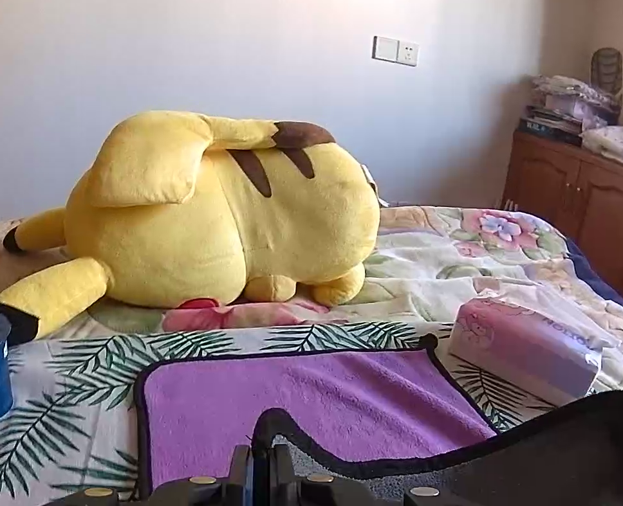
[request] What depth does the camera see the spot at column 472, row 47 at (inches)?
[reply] 64.6 inches
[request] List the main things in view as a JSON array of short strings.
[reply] ["plush toy", "bed", "purple cloth", "grey cloth", "pack of tissues", "wall socket", "wooden cabinet", "gripper"]
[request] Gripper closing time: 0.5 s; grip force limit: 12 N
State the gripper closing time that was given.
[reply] The gripper closing time is 0.5 s.
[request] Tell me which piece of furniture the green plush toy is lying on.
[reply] The plush toy is yellow, not green, and it is lying on a bed.
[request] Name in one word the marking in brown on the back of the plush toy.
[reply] Stripes
